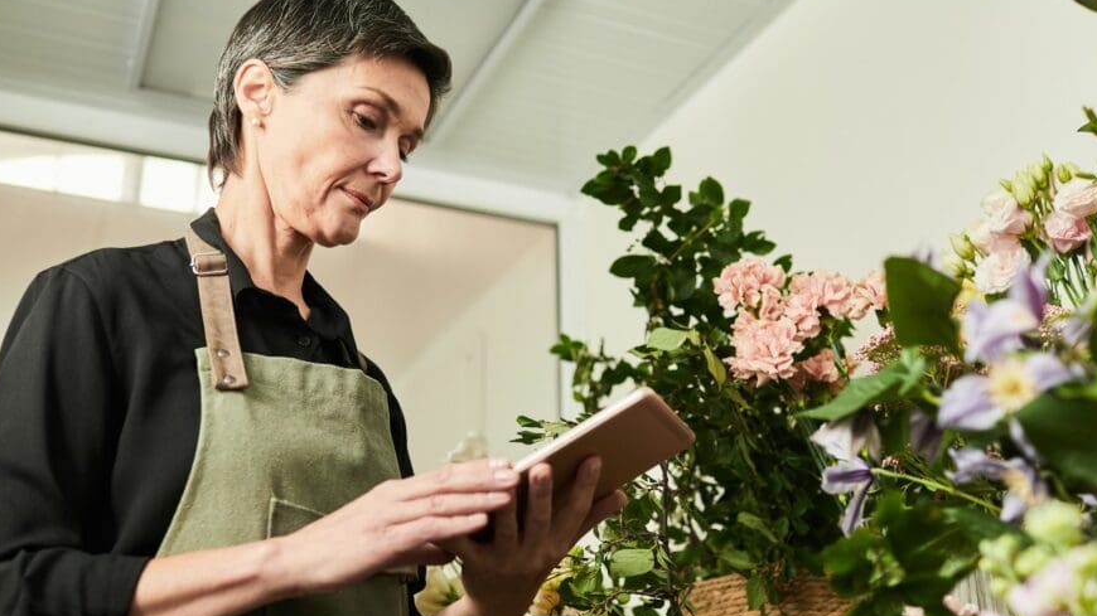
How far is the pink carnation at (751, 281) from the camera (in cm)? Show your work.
Edge pixels: (713, 283), (786, 283)
True span ≈ 10.1 cm
Span in pixels = 786 - 713 = 73 px
Focal length ≈ 1130 px
Depth = focal length · true span / span in pixels = 1130 · 10.1 / 73 = 156.3 cm
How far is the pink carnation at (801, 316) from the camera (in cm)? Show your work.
Edge pixels: (801, 294), (801, 339)
True span ≈ 6.1 cm
Span in pixels = 339 - 294 = 45 px
Depth = focal length · true span / span in pixels = 1130 · 6.1 / 45 = 153.2 cm
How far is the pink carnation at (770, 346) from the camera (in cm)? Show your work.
Edge pixels: (732, 345), (803, 346)
True span ≈ 9.4 cm
Span in pixels = √((803 - 732)² + (346 - 345)²) = 71 px
Depth = focal length · true span / span in pixels = 1130 · 9.4 / 71 = 149.6 cm
